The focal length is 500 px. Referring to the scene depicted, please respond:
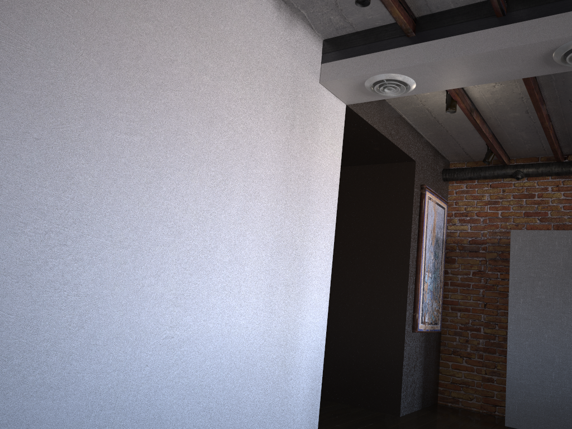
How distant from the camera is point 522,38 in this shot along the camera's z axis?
2.66 meters

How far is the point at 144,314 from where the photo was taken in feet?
7.00

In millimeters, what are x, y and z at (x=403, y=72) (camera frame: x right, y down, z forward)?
(731, -905, 3096)

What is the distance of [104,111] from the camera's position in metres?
1.97

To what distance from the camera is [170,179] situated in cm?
226

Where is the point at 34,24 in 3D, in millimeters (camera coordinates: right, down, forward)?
(-884, -679, 1744)

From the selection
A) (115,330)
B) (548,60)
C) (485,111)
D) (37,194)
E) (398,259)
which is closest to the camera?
(37,194)

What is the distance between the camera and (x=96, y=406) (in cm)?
193

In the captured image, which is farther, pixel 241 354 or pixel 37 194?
pixel 241 354

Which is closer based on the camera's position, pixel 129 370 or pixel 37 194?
pixel 37 194

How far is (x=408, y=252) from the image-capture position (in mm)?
4772

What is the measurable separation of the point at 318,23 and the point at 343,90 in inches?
18.8

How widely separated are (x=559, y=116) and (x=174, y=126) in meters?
3.51

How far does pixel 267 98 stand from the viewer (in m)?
2.88

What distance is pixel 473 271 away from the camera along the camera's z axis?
5.47 metres

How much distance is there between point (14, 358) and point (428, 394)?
14.6 feet

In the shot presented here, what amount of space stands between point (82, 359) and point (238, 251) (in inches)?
39.1

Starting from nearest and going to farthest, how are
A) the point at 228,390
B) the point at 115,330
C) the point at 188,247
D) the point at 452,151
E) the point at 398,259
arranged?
the point at 115,330
the point at 188,247
the point at 228,390
the point at 398,259
the point at 452,151

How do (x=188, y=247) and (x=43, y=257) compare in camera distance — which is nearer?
(x=43, y=257)

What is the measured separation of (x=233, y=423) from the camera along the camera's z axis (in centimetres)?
261

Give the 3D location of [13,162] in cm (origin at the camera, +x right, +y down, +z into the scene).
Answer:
(-92, -19, 168)

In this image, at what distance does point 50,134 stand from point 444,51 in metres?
2.20

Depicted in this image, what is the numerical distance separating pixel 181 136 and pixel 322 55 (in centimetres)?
149
